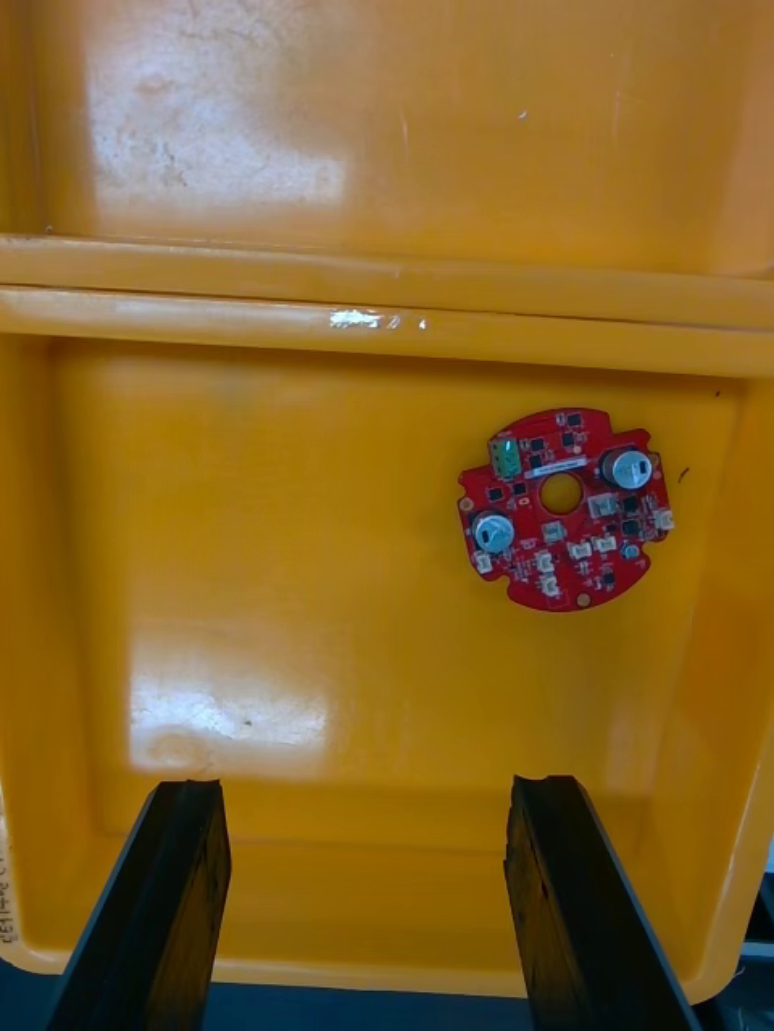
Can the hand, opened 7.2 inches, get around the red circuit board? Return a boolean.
True
